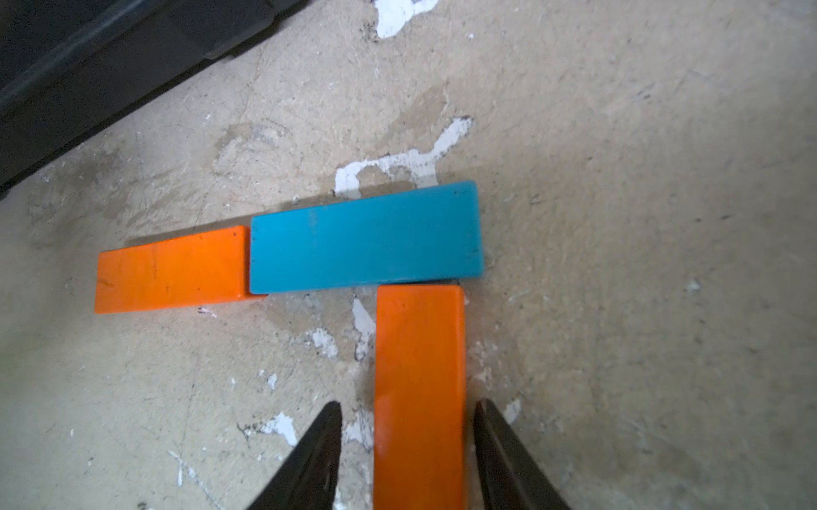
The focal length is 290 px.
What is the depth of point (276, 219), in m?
0.113
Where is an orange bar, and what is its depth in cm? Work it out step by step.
Pixel: (421, 312)
Opposite edges: (375, 397), (464, 397)
Size in pixels = 464 - 375 = 89 px
Actual size ≈ 2.9 cm
Distance = focal length · actual size / size in pixels = 290 · 2.9 / 89 = 9.4 cm
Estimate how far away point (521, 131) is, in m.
0.106
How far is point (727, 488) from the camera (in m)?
0.079
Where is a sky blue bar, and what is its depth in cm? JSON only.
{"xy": [401, 238], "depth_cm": 9.8}
